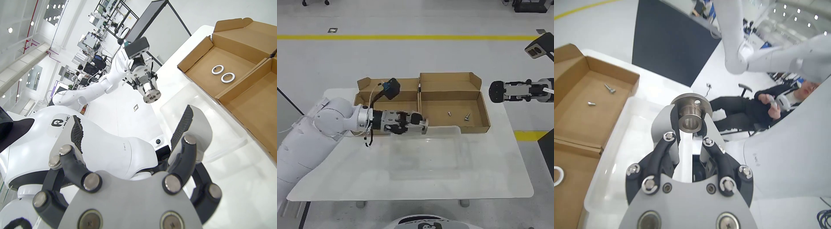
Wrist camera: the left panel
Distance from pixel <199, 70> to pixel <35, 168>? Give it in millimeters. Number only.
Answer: 787
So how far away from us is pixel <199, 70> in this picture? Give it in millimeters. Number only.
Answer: 576
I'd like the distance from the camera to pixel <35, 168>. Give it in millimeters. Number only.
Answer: 269
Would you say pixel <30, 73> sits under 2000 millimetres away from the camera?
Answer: No
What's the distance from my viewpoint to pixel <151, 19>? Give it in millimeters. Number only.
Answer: 746
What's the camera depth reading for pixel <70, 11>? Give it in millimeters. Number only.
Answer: 3546
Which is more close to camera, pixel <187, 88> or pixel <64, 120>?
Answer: pixel <64, 120>
